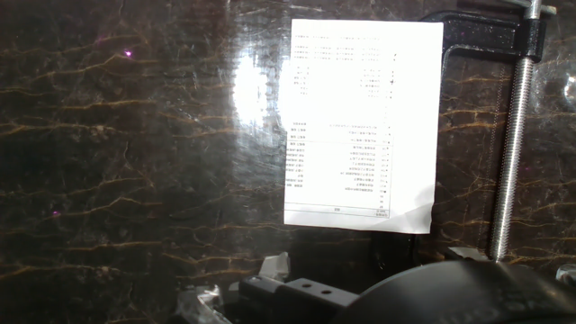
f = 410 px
Would the surface at <257, 224> be more than 22 cm from the camera in this shot?
Answer: Yep
depth of the surface at <543, 238>
Tell me briefly.
Answer: The surface at <543, 238> sits about 42.6 cm away.
Range to the surface at <383, 44>? Tell me briefly.
Answer: I'd say 41.7 cm.
Work out how far the surface at <289, 128> is from the camera's viewpoint. Tell me briefly.
Answer: About 42.3 cm from the camera.
Checking: how far is the surface at <560, 75> from my camera right now? Tell me briefly.
Answer: Depth: 42.1 cm.
Could you estimate how far the surface at <478, 63> is from the camera? Tell me briefly.
Answer: I'd estimate 42.1 cm.
What's the camera depth reading for the surface at <497, 76>? Tell me briefly.
Answer: I'd say 42.2 cm.
